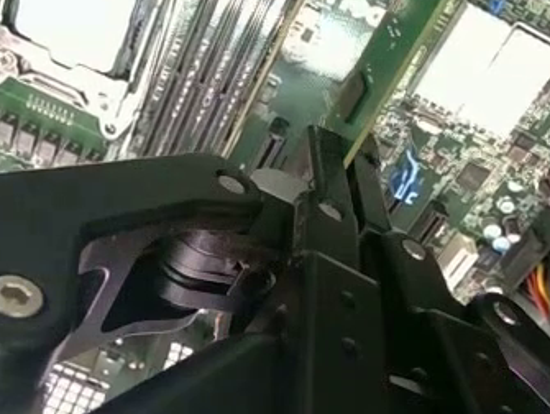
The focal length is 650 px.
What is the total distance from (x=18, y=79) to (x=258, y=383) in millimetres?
243

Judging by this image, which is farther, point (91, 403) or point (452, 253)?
point (91, 403)

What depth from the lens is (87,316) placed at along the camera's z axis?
0.09 metres

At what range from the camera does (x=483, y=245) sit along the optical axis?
11.90 inches

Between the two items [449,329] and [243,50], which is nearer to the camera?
[449,329]

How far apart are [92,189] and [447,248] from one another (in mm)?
237

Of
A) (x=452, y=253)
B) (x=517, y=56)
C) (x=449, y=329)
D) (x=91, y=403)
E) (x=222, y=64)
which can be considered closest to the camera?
(x=449, y=329)

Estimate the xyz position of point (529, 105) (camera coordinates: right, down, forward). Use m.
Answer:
(0.106, -0.042, 0.269)

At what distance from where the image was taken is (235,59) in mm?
271

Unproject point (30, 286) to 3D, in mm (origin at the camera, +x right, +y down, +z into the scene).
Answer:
(-27, 9, 73)

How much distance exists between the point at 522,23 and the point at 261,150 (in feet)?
0.39

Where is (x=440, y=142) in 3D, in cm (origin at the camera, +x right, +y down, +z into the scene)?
(7.2, -2.8, 28.2)

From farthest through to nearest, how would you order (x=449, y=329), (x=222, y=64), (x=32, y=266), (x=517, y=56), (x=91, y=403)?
1. (x=91, y=403)
2. (x=222, y=64)
3. (x=517, y=56)
4. (x=449, y=329)
5. (x=32, y=266)

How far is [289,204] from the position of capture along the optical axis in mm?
128

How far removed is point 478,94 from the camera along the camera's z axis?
257 millimetres

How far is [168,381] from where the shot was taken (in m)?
0.07

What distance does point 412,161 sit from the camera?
0.889 ft

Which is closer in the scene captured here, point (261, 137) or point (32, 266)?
point (32, 266)

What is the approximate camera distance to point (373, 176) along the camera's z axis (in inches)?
5.91

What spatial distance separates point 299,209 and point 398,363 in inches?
1.36

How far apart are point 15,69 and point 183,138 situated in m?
0.08

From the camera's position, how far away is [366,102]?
0.16 metres

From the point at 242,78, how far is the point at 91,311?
0.20 metres
